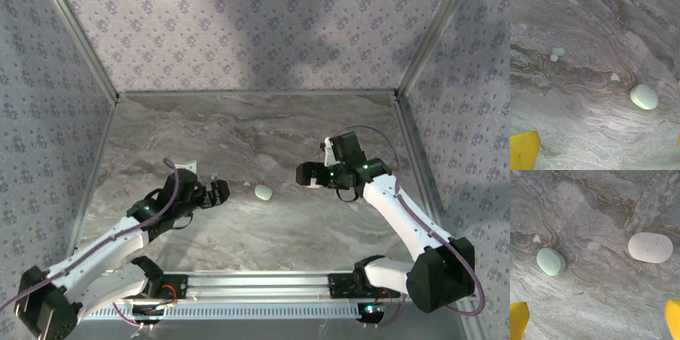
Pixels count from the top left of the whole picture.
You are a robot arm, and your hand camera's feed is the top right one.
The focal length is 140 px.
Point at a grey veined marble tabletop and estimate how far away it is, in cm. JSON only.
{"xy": [597, 138], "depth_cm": 23.2}
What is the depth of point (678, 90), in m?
0.36
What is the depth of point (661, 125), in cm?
30.6
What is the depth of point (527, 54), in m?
0.21
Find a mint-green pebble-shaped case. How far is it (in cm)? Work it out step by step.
Position in the image: (644, 96)
Edge pixels: (632, 89), (657, 105)
Span in the image = √((657 − 632)² + (105 − 89)²) = 30 px
True span ≈ 6.1 cm
Distance from the camera = focal length × true span ÷ span in the image = 140 × 6.1 ÷ 30 = 28.5 cm
